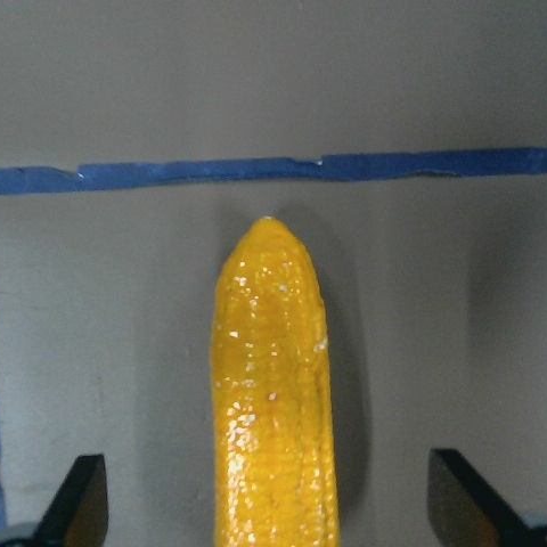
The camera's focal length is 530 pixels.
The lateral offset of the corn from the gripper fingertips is 0.1 inches right.
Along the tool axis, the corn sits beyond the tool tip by 0.4 inches.
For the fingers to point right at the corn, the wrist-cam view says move up.
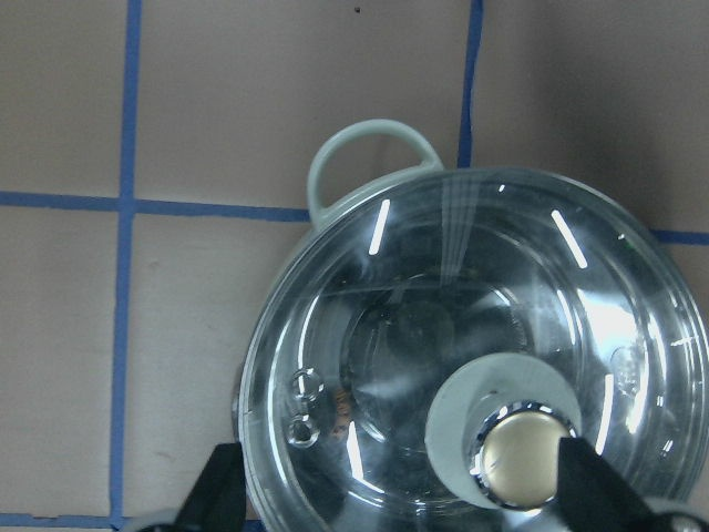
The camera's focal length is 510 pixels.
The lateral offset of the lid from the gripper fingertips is 0.9 inches left.
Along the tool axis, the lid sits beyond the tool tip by 6.5 inches.
